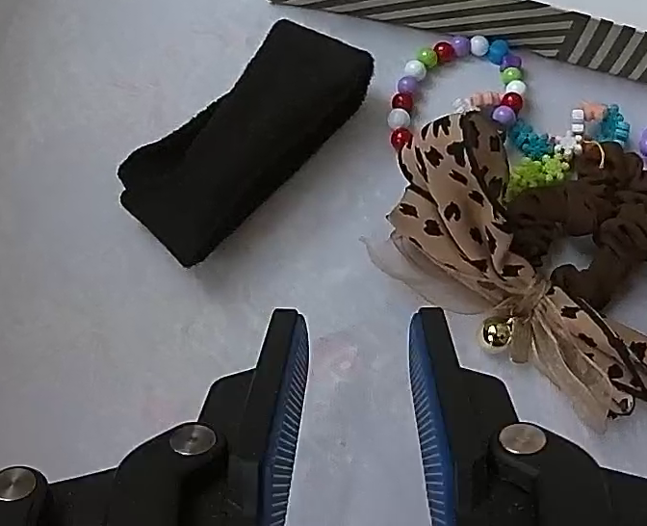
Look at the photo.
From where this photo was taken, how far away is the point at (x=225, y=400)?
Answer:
9.5 cm.
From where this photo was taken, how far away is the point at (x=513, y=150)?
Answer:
23.9 cm.
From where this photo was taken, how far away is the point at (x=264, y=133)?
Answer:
21.5 cm.
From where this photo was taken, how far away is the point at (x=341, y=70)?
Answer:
22.2 cm.
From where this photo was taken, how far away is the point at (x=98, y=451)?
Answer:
21.0 cm.
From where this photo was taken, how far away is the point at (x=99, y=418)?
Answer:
21.4 cm.
